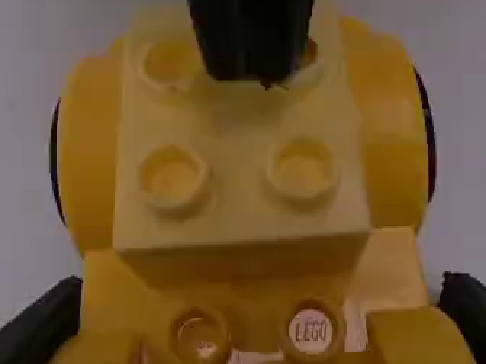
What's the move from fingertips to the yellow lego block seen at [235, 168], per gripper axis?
left: 0.4cm, up: 3.3cm and back: 0.8cm

